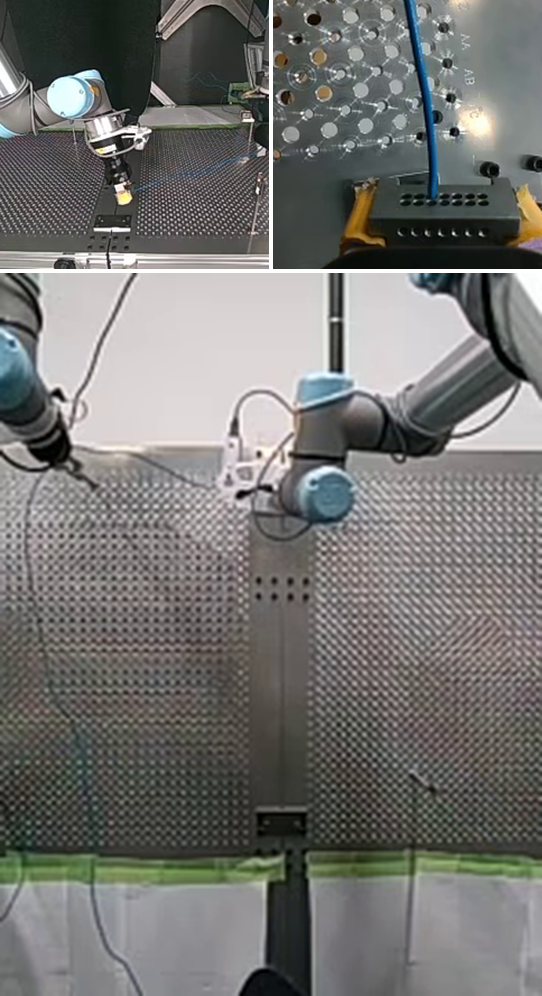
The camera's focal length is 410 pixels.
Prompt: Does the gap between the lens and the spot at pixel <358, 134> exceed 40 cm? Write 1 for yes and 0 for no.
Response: 0

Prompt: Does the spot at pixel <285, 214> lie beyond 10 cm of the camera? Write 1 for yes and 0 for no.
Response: 1

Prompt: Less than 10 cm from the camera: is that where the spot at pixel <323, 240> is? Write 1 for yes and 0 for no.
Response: 0

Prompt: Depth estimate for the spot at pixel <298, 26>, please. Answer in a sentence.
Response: The spot at pixel <298, 26> lies at roughly 22.6 cm from the camera.

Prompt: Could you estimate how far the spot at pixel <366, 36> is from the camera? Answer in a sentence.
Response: The camera is separated from the spot at pixel <366, 36> by 23.1 cm.

